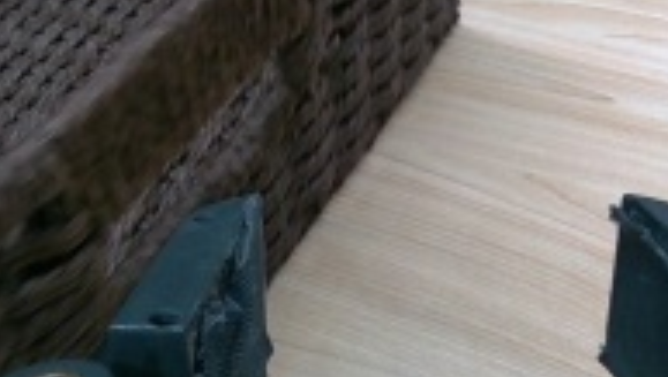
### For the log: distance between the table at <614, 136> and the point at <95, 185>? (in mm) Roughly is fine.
227

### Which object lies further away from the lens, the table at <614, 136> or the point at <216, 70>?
table at <614, 136>

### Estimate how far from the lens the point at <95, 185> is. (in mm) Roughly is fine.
135

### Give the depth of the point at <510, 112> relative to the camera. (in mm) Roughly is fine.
312

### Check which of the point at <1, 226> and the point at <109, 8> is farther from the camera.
point at <109, 8>

